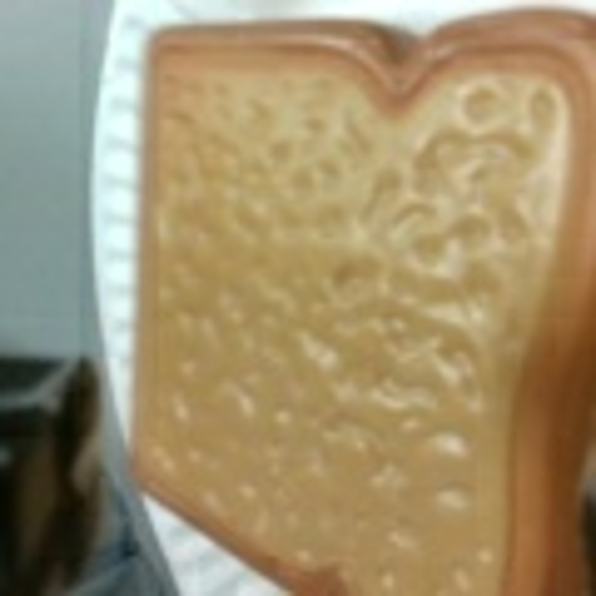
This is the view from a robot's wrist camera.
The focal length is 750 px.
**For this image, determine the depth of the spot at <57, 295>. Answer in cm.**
25.1

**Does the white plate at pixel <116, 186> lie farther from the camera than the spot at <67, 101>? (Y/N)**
N

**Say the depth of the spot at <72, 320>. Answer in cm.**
24.7

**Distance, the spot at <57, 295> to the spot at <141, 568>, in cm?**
9.3

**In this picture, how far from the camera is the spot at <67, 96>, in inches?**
8.8

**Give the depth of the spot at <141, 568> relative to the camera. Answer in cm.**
23.8

